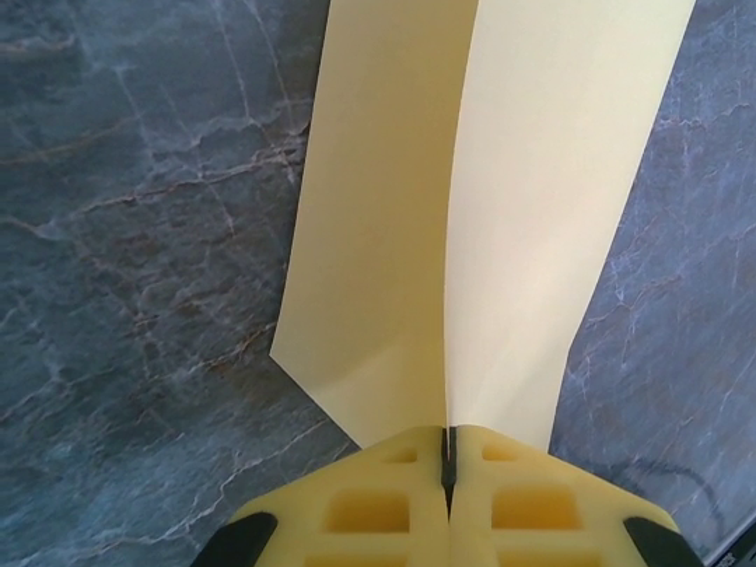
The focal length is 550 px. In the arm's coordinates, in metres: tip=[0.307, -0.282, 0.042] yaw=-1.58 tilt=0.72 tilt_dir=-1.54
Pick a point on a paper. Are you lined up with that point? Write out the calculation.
Paper: pixel (501, 46)
Going straight down, the gripper lands at: (362, 382)
Gap right in the image ≈ 0.038 m
Gap up in the image ≈ 0.062 m
Image right, in the arm's axes = (cos(yaw), sin(yaw)) = (cos(-1.58), sin(-1.58)) = (-0.009, -1.000)
Image up, in the arm's axes = (-sin(yaw), cos(yaw)) = (1.000, -0.009)
Move = gap right × image right + gap up × image up = 0.038 × (-0.009, -1.000) + 0.062 × (1.000, -0.009) = (0.062, -0.039) m
Goal = tip + move = (0.307, -0.282) + (0.062, -0.039) = (0.369, -0.321) m
Length of the move = √(0.062² + (-0.039)²) = 0.073 m
Lined up (within 0.02 m)? 0.073 ≥ 0.02, so no
